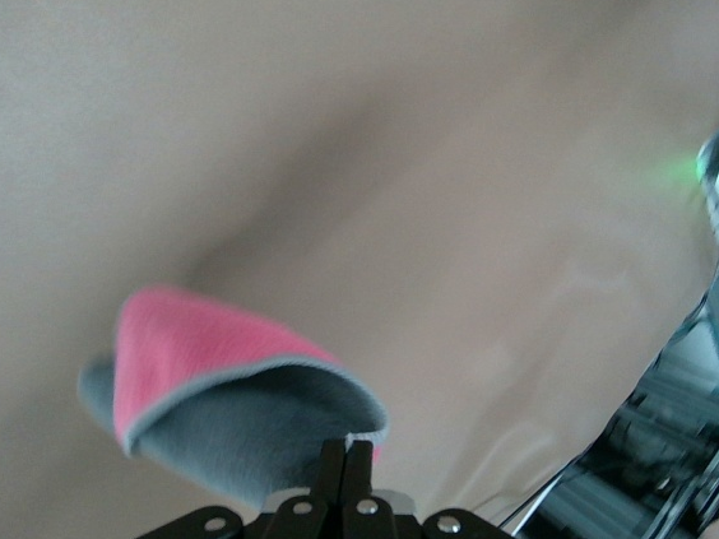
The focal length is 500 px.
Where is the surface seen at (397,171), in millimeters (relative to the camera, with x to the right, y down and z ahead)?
(44, -114, 580)

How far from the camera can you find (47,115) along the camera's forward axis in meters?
0.419

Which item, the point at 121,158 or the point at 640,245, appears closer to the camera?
the point at 121,158

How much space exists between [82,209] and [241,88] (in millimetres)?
183

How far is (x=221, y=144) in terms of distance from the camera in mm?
486

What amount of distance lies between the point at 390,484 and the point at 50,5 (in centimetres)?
63.5

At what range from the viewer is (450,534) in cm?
10.3

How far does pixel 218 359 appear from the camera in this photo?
0.607 ft

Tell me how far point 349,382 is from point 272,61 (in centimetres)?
40.0

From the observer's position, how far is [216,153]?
1.590 feet

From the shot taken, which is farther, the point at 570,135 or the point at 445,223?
the point at 570,135

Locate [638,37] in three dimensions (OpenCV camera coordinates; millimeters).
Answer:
(415, -346, 724)

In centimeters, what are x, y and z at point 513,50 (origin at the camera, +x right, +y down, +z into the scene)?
(19.5, -27.8, 62.4)

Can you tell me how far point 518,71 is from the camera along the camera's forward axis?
0.633 meters

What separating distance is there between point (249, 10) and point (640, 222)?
2.249 ft

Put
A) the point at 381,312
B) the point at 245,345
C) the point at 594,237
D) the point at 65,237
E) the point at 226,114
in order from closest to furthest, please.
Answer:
the point at 245,345, the point at 65,237, the point at 226,114, the point at 381,312, the point at 594,237

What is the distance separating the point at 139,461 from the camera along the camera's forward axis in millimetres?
503

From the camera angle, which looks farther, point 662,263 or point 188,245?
point 662,263

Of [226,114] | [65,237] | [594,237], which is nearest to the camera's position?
[65,237]

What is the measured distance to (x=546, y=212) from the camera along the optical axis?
0.703m

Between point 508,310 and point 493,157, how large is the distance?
0.218m

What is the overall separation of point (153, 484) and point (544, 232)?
23.31 inches

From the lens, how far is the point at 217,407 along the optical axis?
196mm
